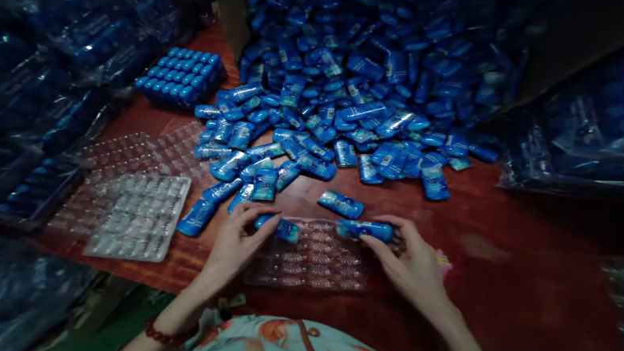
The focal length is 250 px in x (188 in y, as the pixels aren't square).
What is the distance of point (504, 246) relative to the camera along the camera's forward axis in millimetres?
434

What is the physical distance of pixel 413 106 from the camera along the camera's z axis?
0.46 metres

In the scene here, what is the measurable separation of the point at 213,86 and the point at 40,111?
29.3 centimetres

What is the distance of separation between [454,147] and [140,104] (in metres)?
0.62

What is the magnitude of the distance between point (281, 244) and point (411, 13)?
53.7 cm

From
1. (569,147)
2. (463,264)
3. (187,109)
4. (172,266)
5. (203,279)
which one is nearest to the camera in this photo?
(203,279)

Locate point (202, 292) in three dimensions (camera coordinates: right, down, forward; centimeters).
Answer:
(-11.7, 16.1, 27.7)

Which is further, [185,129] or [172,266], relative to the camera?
[185,129]

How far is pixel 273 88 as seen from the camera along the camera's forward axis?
458 millimetres

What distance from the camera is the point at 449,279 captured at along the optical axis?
0.41m

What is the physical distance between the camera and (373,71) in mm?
430

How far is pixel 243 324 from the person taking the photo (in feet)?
1.05

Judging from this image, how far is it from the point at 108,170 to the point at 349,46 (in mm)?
516

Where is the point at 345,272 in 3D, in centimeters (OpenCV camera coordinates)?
(4.4, 18.4, 40.2)

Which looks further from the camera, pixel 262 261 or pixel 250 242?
pixel 262 261

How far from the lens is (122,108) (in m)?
0.47

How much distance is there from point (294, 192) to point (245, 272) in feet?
0.56

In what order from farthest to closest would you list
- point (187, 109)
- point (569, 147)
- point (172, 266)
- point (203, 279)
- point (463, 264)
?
1. point (187, 109)
2. point (463, 264)
3. point (172, 266)
4. point (569, 147)
5. point (203, 279)

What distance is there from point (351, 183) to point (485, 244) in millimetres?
228

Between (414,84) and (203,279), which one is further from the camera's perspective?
(414,84)

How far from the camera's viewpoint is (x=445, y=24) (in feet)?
1.25

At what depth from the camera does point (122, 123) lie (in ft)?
1.52

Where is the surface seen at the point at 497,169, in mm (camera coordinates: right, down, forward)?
(323, -18, 482)
